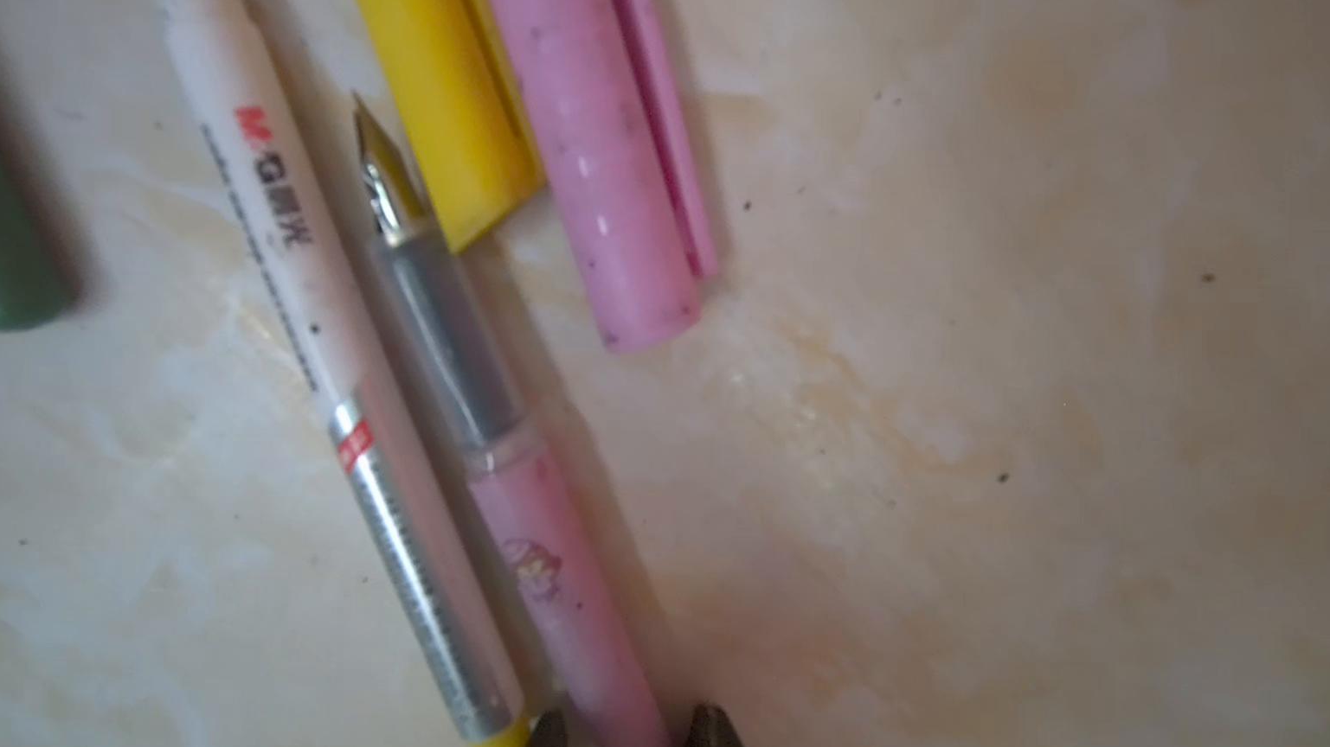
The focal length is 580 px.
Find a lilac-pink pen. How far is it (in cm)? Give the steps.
Pixel: (513, 471)
Edges: (488, 527), (567, 490)
Span in the image = √((567 − 488)² + (527 − 490)²) = 87 px
True span ≈ 1.2 cm
Depth = focal length × true span ÷ span in the image = 580 × 1.2 ÷ 87 = 8.0 cm
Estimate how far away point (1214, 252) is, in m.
0.077
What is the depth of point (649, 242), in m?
0.067
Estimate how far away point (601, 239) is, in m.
0.067
